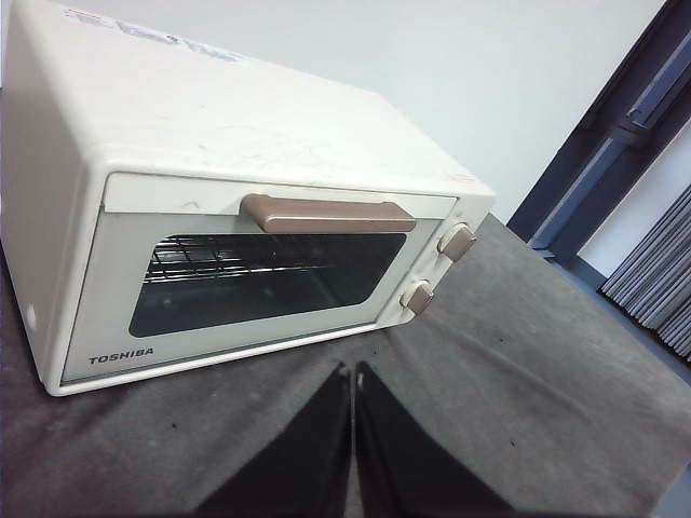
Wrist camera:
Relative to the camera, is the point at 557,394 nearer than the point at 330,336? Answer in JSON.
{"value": false}
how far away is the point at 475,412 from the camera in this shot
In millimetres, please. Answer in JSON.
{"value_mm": 530}
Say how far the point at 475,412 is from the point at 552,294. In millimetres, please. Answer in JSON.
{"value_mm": 437}
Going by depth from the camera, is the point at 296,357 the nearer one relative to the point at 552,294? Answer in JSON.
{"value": true}
